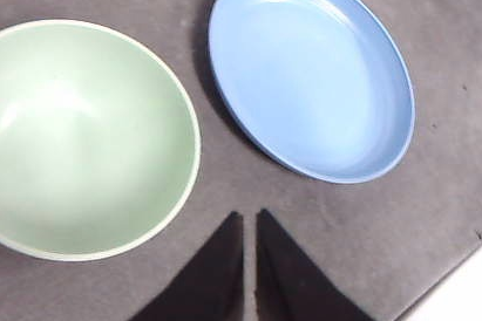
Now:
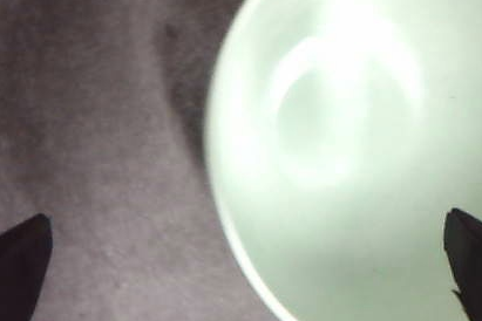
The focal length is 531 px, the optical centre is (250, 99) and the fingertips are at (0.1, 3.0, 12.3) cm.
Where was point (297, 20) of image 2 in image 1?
[2, 89]
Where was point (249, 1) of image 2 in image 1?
out of view
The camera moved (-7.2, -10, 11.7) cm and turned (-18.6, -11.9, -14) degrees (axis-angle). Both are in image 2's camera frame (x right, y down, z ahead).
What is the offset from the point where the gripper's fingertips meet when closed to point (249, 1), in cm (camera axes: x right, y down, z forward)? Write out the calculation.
Match in image 1: out of view, so can't triangulate
Estimated depth ≈ 14.6 cm
Right of the camera = (x − centre x) × depth / focal length = (249 − 250) × 14.6 / 531 = 0.0 cm
Down from the camera = (y − centre y) × depth / focal length = (1 − 99) × 14.6 / 531 = -2.7 cm
Offset = (right, down, depth) − fingertips = (0.0, -2.7, 14.6) − (0.1, 3.0, 12.3) = (-0.1, -5.7, 2.3) cm
Would the fingertips close on that exact spot? no
